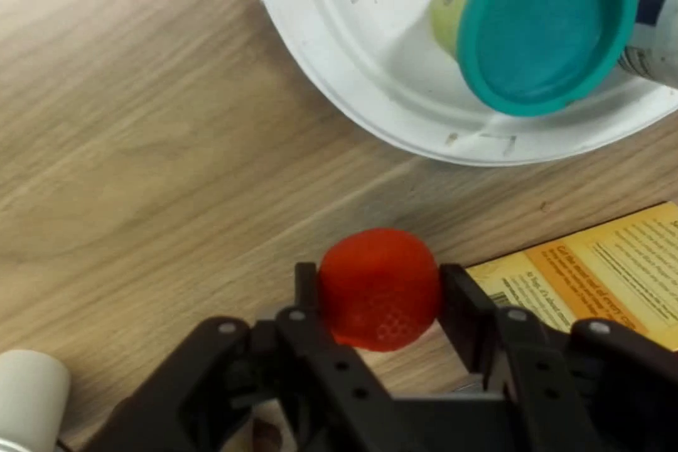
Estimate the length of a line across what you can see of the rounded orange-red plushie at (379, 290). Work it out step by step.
Actual size ≈ 4.3 cm
Endpoints: (379, 228), (379, 351)
Size in pixels = 351 - 228 = 123 px
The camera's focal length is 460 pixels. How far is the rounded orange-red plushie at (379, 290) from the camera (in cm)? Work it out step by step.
Depth = focal length × actual size / size in pixels = 460 × 4.3 / 123 = 16.1 cm
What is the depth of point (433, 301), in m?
0.16
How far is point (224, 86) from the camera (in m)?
0.19
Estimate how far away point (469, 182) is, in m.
0.23
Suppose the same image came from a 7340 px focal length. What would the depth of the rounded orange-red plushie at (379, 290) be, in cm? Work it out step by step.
Depth = focal length × actual size / size in pixels = 7340 × 4.3 / 123 = 256.6 cm
